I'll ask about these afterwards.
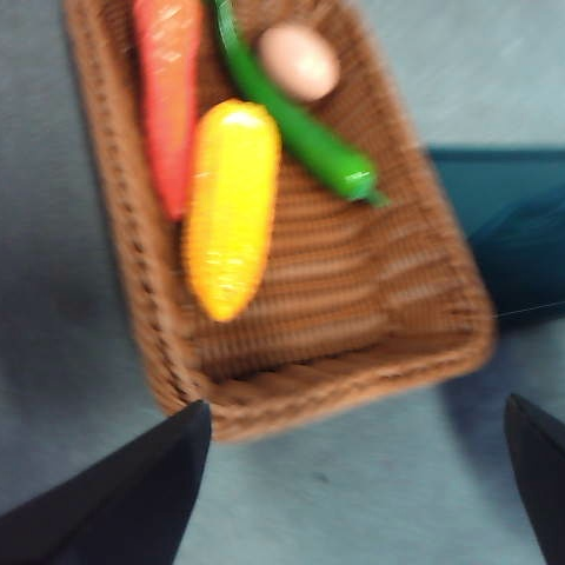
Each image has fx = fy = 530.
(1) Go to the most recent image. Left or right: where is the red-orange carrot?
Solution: Left.
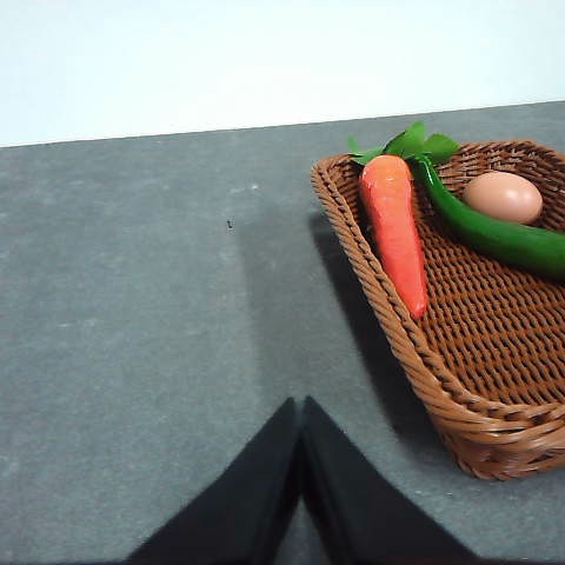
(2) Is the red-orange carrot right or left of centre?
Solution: Right.
